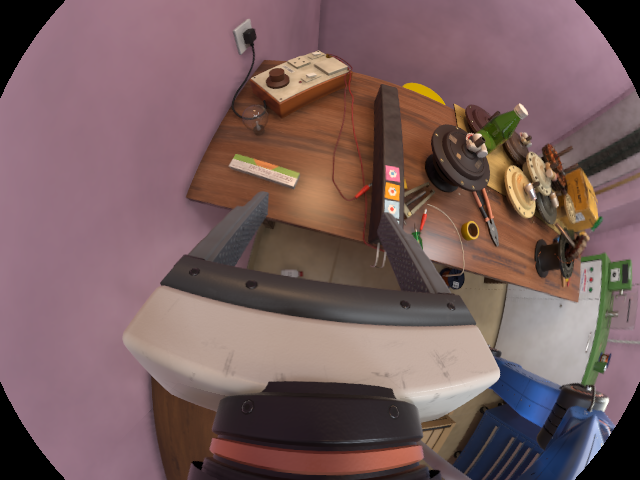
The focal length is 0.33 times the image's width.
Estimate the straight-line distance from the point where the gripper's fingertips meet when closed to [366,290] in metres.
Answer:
0.136

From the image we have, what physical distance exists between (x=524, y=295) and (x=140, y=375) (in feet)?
6.763

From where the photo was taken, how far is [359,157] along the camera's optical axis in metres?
0.446

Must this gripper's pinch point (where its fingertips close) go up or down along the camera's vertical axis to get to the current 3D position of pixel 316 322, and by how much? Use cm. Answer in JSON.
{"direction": "down", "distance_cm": 5.3}

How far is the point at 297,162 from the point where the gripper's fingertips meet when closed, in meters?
0.284

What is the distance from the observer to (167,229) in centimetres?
38.1

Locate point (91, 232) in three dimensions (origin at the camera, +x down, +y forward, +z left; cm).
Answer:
(-1.1, 17.9, 33.8)

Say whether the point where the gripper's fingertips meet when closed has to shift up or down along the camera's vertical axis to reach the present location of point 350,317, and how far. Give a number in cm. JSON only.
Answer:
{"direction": "down", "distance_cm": 5.3}

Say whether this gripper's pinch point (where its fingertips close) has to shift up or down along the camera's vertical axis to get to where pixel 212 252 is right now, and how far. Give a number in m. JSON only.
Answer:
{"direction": "down", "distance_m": 0.034}

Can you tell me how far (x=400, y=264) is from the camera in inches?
5.69

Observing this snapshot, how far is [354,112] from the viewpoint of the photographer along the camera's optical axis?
1.570ft

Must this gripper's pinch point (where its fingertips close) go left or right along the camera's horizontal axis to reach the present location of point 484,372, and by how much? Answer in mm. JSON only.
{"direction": "right", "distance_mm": 51}

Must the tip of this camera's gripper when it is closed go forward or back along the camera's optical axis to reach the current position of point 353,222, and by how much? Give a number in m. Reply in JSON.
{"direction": "forward", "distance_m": 0.222}

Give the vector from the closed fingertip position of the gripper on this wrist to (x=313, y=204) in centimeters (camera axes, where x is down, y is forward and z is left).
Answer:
(-4.6, 22.4, 1.8)

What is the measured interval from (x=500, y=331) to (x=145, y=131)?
7.026ft

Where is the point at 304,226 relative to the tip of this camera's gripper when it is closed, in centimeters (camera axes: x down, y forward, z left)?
(0.0, 21.6, 3.6)

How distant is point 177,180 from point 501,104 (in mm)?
1913

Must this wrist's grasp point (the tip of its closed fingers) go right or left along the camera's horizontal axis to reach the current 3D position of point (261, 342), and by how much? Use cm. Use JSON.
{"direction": "left", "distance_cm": 2.1}

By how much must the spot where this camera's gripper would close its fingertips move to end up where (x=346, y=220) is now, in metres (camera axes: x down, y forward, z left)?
(-0.013, 0.222, -0.049)

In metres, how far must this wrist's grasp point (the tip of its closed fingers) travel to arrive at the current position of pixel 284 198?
0.244
